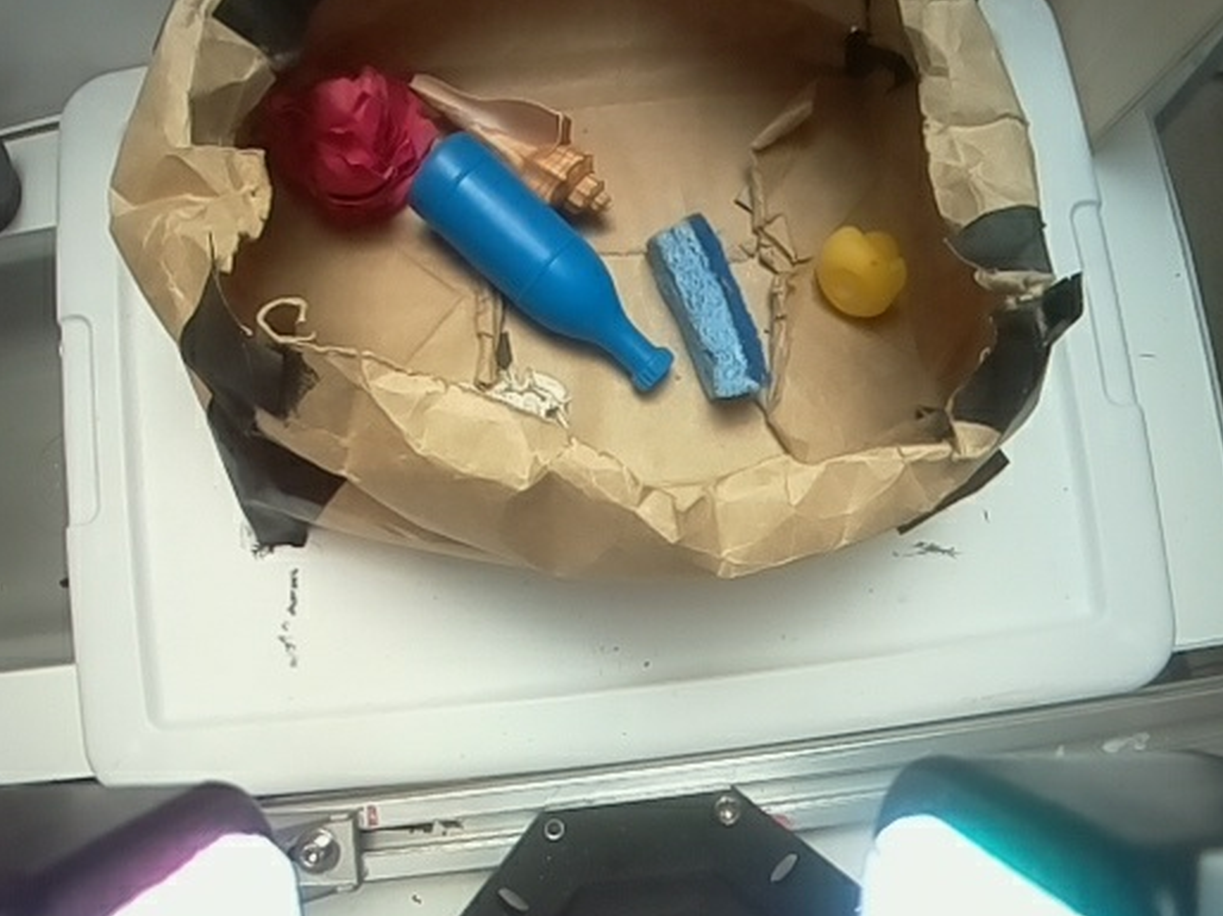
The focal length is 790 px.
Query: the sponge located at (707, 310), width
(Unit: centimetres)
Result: 2.4
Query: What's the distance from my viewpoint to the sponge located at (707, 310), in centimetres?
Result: 27.3
